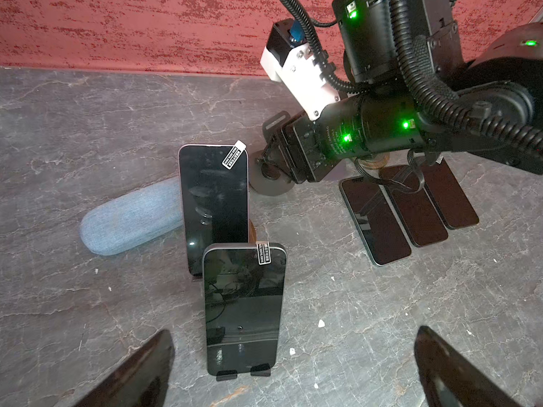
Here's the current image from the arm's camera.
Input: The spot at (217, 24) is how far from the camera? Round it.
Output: approximately 19 in
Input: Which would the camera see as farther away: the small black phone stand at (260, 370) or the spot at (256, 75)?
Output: the spot at (256, 75)
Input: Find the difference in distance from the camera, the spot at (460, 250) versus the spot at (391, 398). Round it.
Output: approximately 4 in
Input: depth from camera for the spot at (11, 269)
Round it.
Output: approximately 13 in
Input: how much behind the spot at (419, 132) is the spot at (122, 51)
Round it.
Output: approximately 13 in
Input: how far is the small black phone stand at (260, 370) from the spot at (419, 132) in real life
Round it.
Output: approximately 10 in
